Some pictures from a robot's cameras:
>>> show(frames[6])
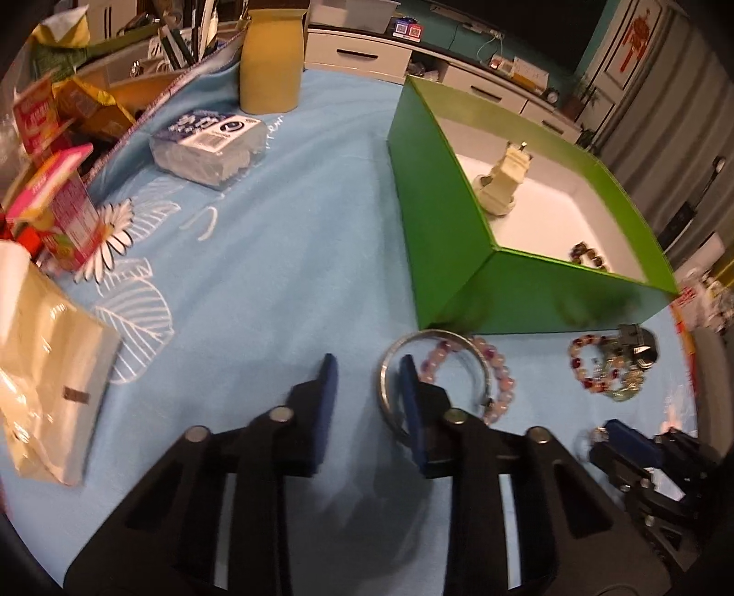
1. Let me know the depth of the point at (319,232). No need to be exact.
0.17 m
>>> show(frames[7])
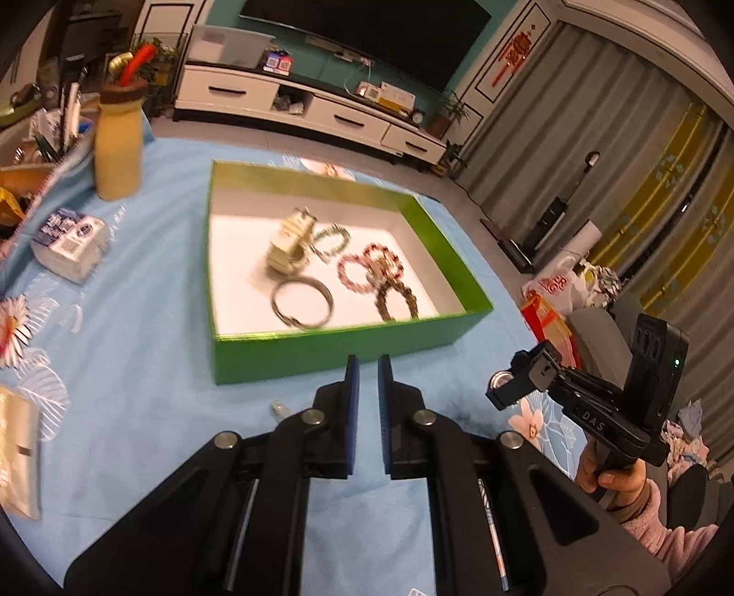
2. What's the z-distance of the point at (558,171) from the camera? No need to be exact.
1.76 m
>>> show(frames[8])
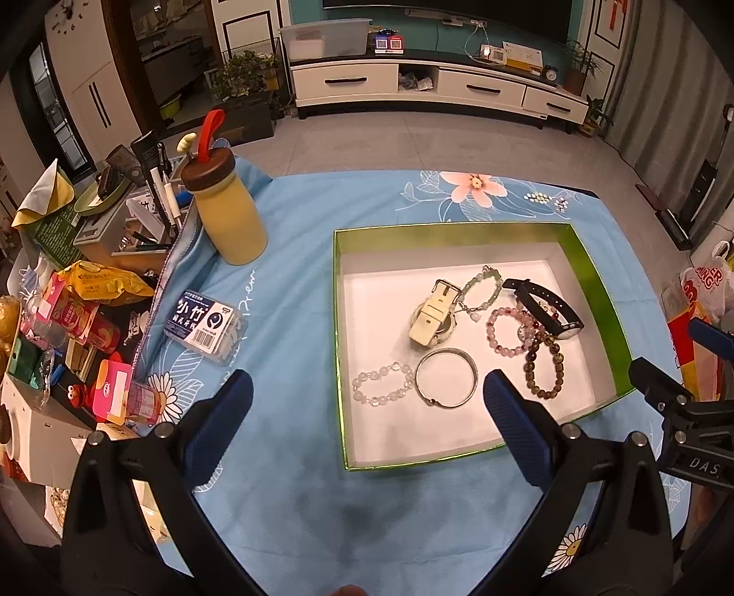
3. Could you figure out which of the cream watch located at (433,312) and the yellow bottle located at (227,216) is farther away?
The yellow bottle
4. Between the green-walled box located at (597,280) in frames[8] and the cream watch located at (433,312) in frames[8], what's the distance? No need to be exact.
0.19 m
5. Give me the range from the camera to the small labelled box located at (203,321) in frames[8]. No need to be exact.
0.25 m
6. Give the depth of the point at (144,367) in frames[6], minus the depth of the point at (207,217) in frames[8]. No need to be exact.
-0.16 m
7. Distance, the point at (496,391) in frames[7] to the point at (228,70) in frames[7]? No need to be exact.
1.78 m
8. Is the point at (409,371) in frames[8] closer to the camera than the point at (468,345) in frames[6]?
No
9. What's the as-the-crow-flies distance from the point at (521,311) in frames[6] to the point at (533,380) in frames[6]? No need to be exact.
0.05 m
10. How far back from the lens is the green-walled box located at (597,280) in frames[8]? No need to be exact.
0.23 m
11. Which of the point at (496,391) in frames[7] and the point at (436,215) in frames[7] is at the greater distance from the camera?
The point at (436,215) in frames[7]
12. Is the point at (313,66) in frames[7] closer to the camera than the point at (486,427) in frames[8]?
No
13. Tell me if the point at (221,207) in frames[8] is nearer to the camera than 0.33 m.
Yes
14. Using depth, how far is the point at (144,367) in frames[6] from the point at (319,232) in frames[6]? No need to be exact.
0.13 m
